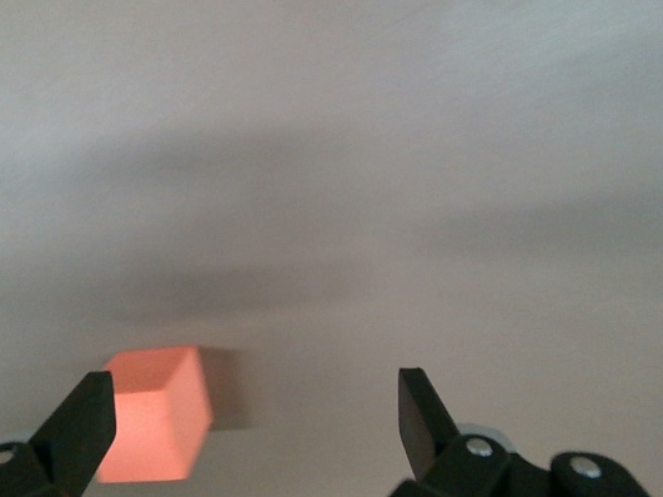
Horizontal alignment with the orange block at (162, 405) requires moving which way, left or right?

I'd say left.

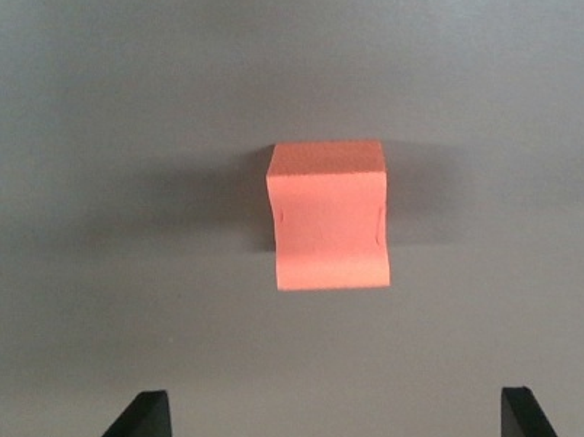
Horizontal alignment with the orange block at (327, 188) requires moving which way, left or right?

I'd say left.

